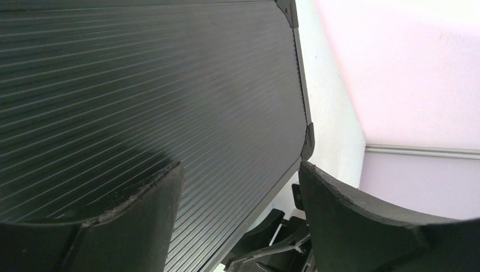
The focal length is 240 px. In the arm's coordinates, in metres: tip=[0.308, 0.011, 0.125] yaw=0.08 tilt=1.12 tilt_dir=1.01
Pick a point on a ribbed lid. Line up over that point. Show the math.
Ribbed lid: pixel (170, 85)
Spot straight below the gripper: (203, 160)
Error right in the picture ≈ -0.026 m
Error up in the picture ≈ 0.049 m
Picture right, in the arm's axes = (cos(yaw), sin(yaw)) = (cos(0.08), sin(0.08)) = (0.997, 0.080)
Picture up, in the arm's axes = (-sin(yaw), cos(yaw)) = (-0.080, 0.997)
Move = error right · picture right + error up · picture up = -0.026 · (0.997, 0.080) + 0.049 · (-0.080, 0.997) = (-0.030, 0.047) m
Goal = tip + move = (0.308, 0.011) + (-0.030, 0.047) = (0.278, 0.058) m
Distance to move = √((-0.030)² + 0.047²) = 0.056 m
Lined up already (within 0.02 m)? 0.056 ≥ 0.02, so no
